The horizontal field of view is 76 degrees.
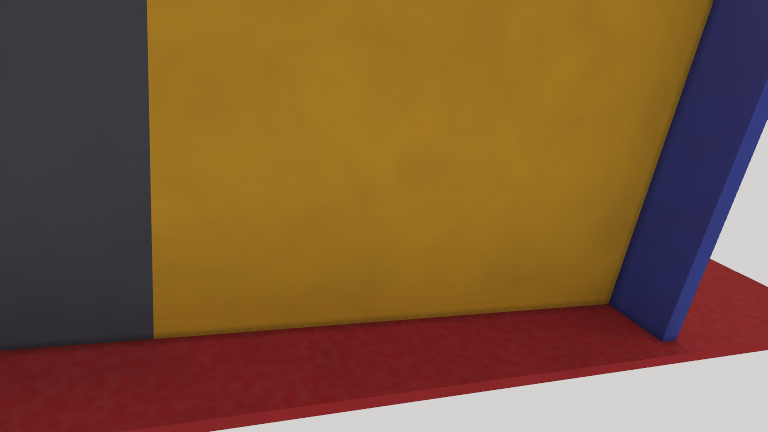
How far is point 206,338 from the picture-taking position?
6.190 ft

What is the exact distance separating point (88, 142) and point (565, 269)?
2115mm

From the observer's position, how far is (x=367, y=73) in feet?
5.706

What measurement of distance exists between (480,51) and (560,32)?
0.362 metres

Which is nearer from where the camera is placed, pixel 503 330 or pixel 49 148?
pixel 49 148

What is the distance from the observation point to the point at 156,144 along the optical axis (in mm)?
1589

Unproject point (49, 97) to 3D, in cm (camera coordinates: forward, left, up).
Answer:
(144.2, 98.7, 35.0)

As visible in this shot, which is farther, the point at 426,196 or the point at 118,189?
the point at 426,196

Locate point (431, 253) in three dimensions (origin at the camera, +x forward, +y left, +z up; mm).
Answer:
(2132, -207, -164)

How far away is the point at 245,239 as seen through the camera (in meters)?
1.815

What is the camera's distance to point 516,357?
2068 mm

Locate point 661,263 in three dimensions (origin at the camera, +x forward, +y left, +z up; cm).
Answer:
(237.0, -134.6, -23.0)

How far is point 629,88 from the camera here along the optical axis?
2.166 meters

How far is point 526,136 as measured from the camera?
6.802 feet

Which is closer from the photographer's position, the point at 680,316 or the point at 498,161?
the point at 498,161

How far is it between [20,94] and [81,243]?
49.2 centimetres

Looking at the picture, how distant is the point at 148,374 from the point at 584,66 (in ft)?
6.710

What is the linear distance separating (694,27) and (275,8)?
6.009 ft

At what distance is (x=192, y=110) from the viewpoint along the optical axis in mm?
1588

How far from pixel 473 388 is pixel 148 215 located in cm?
134.3

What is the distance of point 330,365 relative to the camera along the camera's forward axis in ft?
6.047

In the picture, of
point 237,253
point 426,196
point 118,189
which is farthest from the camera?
point 426,196

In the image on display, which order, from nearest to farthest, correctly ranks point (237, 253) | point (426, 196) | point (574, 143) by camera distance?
point (237, 253), point (426, 196), point (574, 143)
